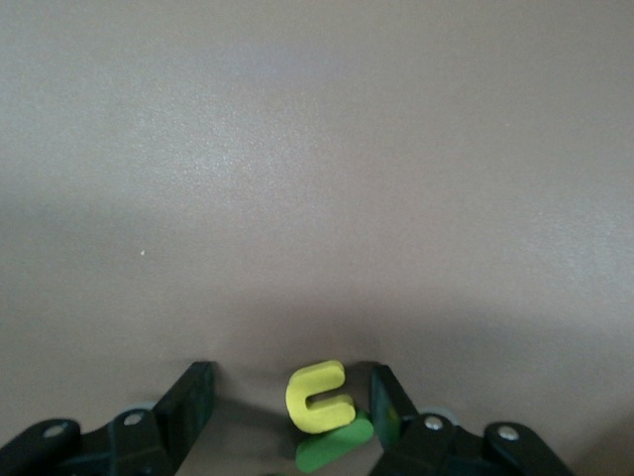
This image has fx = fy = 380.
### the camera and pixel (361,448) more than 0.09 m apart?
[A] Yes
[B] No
A

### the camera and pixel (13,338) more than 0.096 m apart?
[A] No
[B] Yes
B

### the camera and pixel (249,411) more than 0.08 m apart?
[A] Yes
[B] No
A

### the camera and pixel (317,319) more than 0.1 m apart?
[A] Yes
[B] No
A

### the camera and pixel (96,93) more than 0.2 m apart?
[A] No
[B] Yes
A

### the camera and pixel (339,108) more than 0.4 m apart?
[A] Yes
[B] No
B

